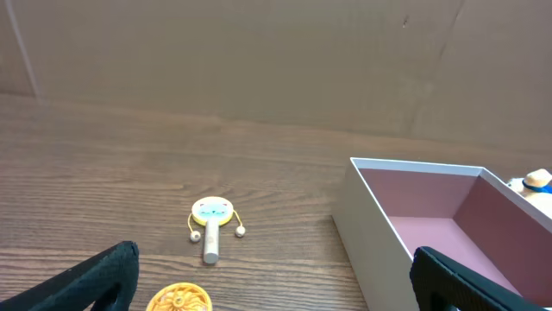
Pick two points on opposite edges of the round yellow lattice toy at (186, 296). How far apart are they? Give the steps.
Actual size: about 4.4 cm
Edge pixels: (153, 296), (209, 296)
Apparent size = 209 - 153 = 56 px
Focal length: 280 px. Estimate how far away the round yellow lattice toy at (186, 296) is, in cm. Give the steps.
Distance from the camera = focal length * actual size / apparent size = 280 * 4.4 / 56 = 22.0 cm
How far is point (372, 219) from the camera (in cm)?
27.4
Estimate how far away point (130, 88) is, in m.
0.57
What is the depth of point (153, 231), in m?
0.31
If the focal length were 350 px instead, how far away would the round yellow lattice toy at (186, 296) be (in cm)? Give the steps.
Distance from the camera = focal length * actual size / apparent size = 350 * 4.4 / 56 = 27.5 cm
